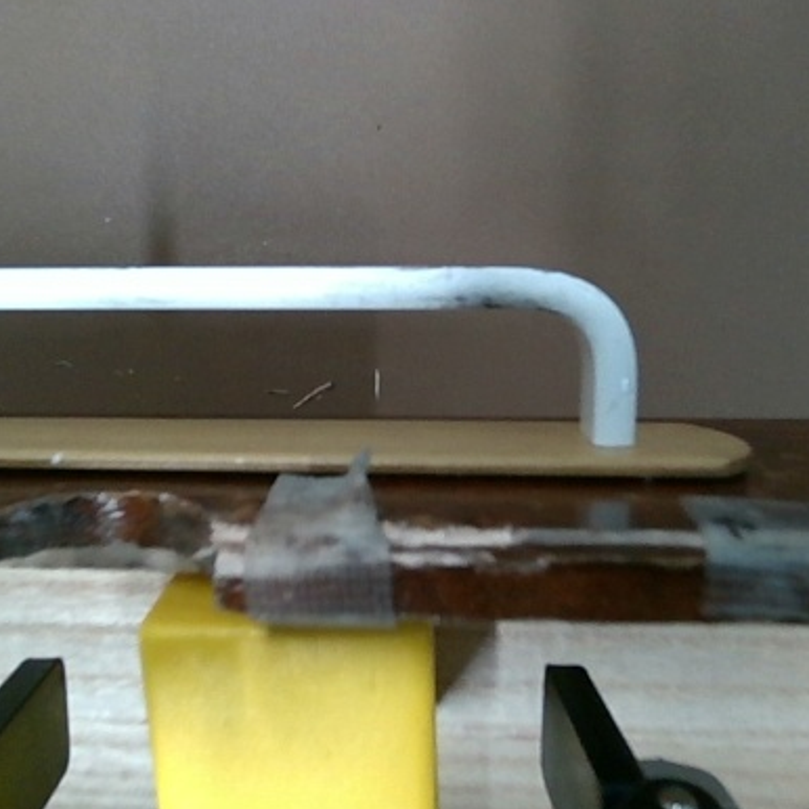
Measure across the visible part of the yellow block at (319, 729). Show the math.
Physical span: about 4.9 cm
Opposite edges: (149, 729), (432, 729)
Span in the image = 432 - 149 = 283 px
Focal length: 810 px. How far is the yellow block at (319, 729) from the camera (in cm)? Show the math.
Distance = focal length * physical span / span in the image = 810 * 4.9 / 283 = 14.0 cm
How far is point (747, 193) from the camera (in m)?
0.268
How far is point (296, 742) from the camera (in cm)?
13.7
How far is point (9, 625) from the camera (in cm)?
19.0
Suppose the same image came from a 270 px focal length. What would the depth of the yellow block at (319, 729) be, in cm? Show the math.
Distance = focal length * physical span / span in the image = 270 * 4.9 / 283 = 4.7 cm
